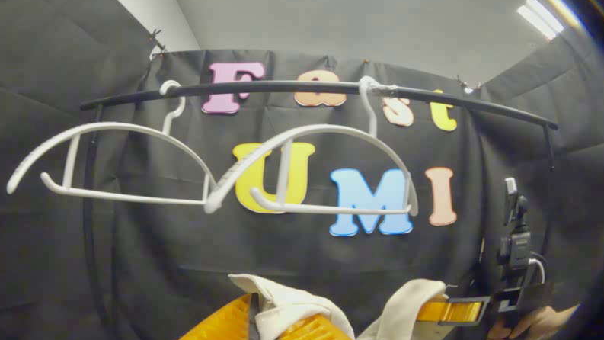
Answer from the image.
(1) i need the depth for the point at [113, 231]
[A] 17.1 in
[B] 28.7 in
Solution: [B] 28.7 in
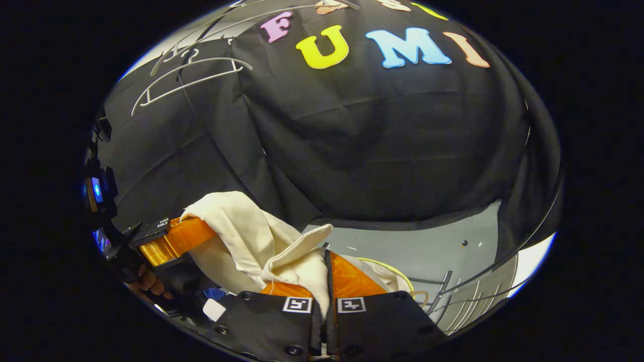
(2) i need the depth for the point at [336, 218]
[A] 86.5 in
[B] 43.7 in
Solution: [B] 43.7 in
